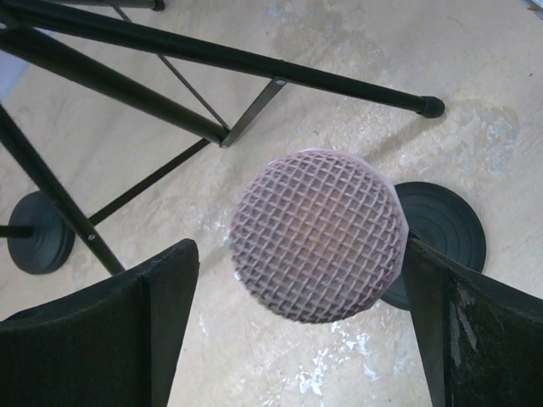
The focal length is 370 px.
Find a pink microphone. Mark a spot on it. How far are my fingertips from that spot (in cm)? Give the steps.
Where the fingertips would meet: pixel (298, 247), depth ≈ 15.0 cm
Pink microphone: pixel (318, 235), depth ≈ 10.7 cm
Forward = object depth - fingertip depth = 10.7 - 15.0 = -4.3 cm
Right of the fingertips ≈ 0.6 cm
Down from the fingertips ≈ -0.8 cm
Straight-line distance = √(forward² + right² + down²) = √((-4.3)² + 0.6² + (-0.8)²) = 4.4 cm
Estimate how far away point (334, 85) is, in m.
0.26
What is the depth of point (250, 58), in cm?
22.7
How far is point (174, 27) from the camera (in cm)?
44.6
